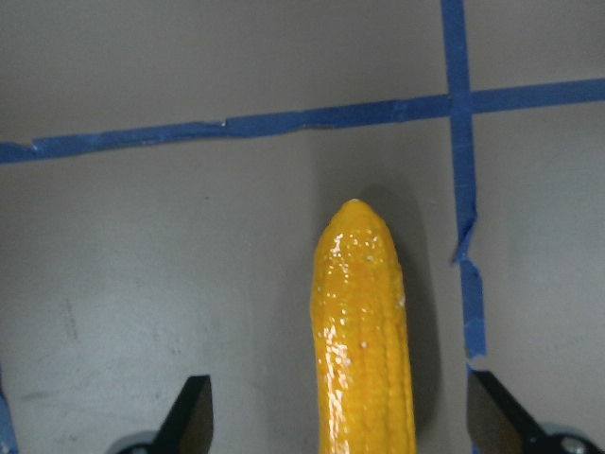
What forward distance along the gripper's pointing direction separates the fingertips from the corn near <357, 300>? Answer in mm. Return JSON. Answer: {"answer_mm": 16}
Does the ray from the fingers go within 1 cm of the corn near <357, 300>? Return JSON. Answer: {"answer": false}
